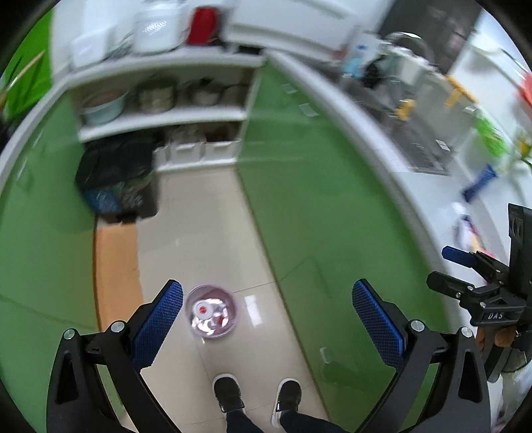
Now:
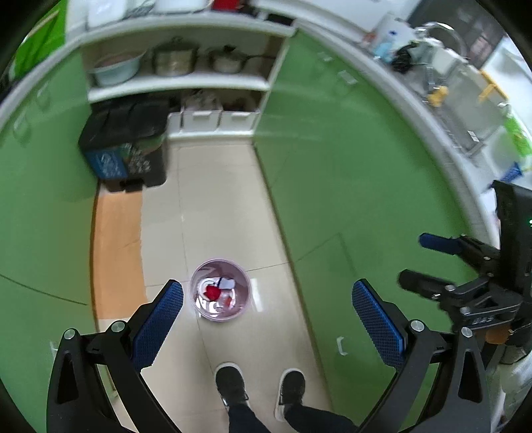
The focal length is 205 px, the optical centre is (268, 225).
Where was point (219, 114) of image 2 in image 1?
[201, 146]
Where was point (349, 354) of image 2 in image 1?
[334, 363]
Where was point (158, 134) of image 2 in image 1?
[146, 172]
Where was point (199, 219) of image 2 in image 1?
[190, 246]
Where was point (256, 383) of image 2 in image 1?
[252, 393]
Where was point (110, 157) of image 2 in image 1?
[105, 194]
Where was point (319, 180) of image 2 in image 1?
[292, 207]
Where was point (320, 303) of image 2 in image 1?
[304, 317]
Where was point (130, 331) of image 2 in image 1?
on the gripper
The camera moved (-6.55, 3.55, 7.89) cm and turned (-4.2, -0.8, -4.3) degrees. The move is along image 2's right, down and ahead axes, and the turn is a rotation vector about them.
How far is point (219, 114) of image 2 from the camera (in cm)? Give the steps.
Same point in image 1: (201, 146)
Lens distortion: too large to triangulate
Estimated depth ≈ 96.9 cm
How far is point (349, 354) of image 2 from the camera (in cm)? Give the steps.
Same point in image 1: (334, 363)
Lens distortion: too large to triangulate
Estimated depth ≈ 57.0 cm
